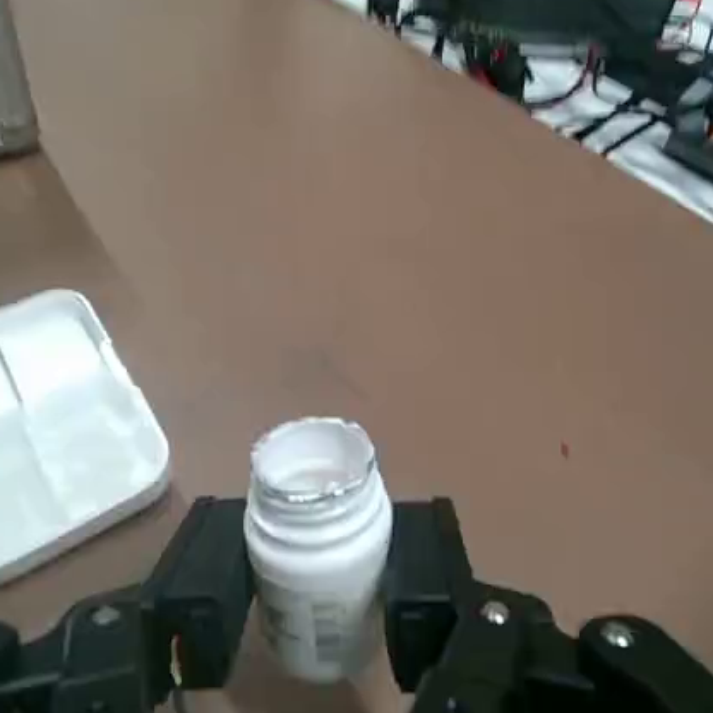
For a two-finger grasp, how wide is the bottle near 316,551?
=> About 0.026 meters.
If I'm looking through this camera, how far away is the bottle near 316,551?
=> About 0.117 meters.
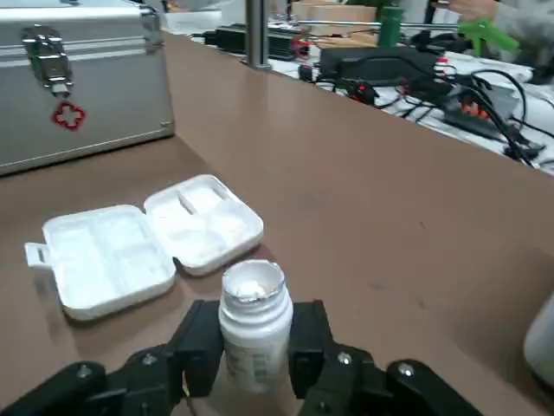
If I'm looking through this camera, how far away is the bottle near 252,334?
=> About 0.116 meters.
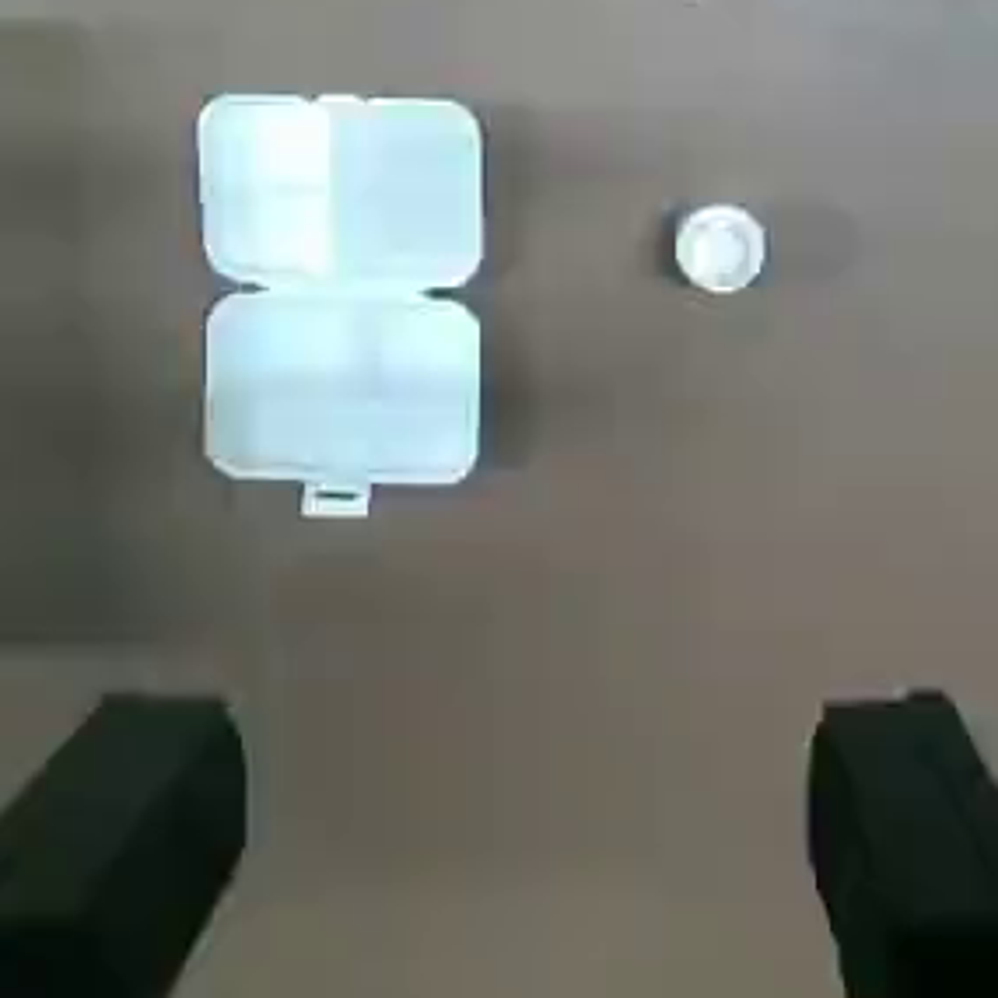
If I'm looking through this camera, how far away is the open white compartmented medicine box near 344,288?
=> About 0.541 meters.
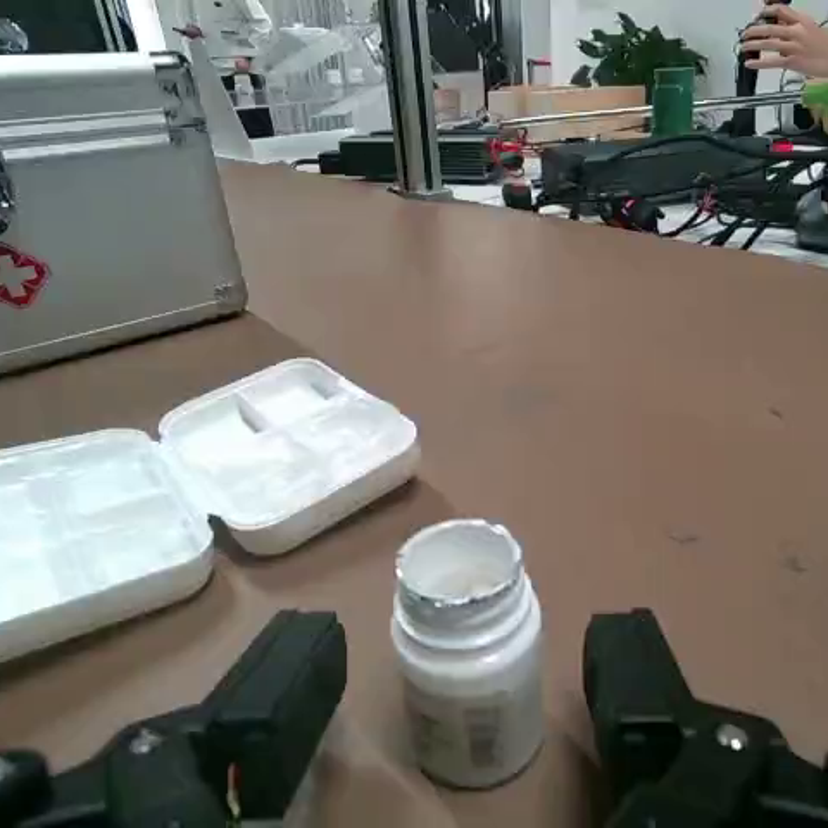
If I'm looking through this camera, how far away is the metal case near 80,199?
=> About 0.363 meters.
